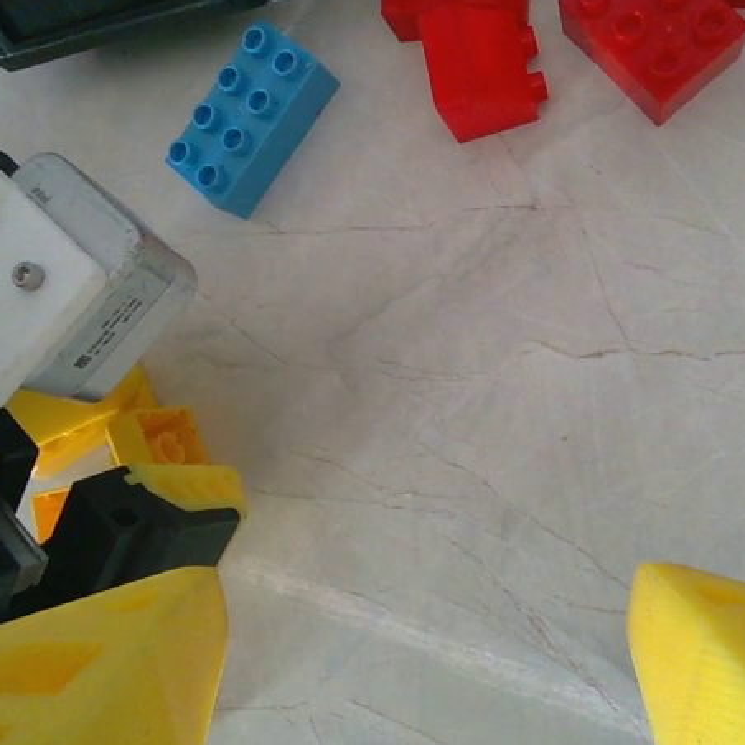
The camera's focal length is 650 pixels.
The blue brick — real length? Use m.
Approximately 0.063 m

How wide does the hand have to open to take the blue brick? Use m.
Approximately 0.036 m

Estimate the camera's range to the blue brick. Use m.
Approximately 0.231 m

